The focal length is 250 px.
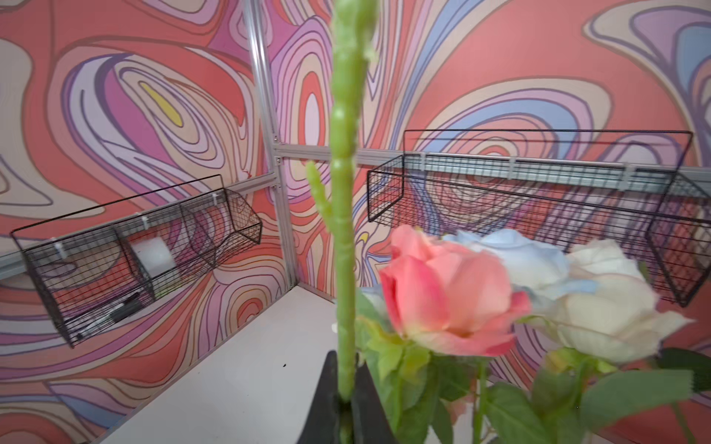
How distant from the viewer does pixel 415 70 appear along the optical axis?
0.49 meters

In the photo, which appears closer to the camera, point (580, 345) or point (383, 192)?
point (580, 345)

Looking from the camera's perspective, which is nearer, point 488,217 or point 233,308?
point 488,217

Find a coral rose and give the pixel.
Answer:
(450, 293)

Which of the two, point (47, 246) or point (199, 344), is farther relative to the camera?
point (199, 344)

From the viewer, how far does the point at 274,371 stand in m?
0.61

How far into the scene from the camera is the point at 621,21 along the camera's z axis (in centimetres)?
33.0

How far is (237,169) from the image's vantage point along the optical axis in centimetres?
71.0

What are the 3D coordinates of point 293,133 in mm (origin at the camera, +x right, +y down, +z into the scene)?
(-142, -242, 735)

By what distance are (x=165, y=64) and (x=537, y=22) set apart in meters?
0.70

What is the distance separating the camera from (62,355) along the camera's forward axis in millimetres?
488

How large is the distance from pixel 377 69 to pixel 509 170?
0.33m

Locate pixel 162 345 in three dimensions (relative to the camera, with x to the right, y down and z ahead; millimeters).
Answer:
(-455, 297, 633)

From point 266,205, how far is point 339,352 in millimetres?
786

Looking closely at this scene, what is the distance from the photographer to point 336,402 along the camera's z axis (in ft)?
0.23

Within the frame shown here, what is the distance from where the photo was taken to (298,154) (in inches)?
27.58

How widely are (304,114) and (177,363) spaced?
72.2 cm

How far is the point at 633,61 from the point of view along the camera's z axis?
0.33m
